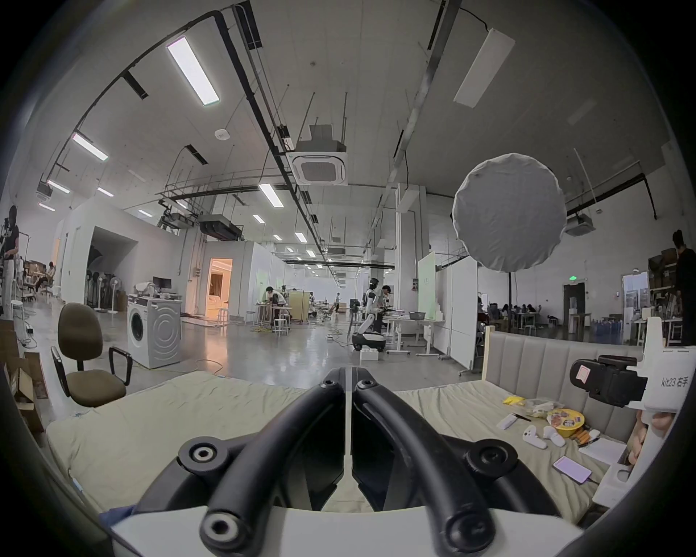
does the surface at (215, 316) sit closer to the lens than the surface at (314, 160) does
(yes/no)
no
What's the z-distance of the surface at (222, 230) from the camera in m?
6.14 meters
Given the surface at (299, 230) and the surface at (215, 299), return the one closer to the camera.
the surface at (215, 299)
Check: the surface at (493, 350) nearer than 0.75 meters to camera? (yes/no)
no
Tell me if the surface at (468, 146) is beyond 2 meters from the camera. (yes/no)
yes
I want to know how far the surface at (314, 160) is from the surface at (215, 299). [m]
6.08 meters
